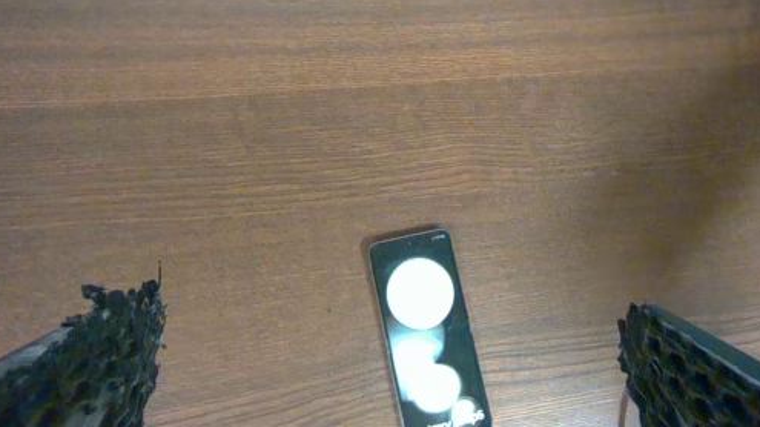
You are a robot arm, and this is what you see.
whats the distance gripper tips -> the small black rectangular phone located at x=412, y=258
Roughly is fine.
33 cm, roughly.

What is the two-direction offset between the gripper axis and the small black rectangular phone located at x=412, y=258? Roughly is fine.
Go 1 cm to the right and 20 cm down.

